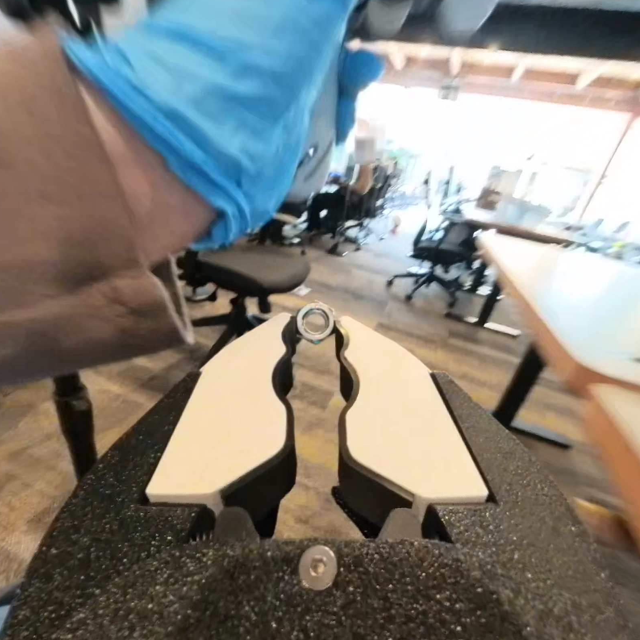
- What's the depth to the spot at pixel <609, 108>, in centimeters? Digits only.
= 499.0
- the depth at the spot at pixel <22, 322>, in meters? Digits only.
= 0.087
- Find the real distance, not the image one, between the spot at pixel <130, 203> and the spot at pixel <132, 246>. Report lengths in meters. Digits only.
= 0.011
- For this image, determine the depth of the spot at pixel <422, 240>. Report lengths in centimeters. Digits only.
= 302.9
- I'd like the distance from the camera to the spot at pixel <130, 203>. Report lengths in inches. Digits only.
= 3.4
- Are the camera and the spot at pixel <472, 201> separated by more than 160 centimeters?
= Yes
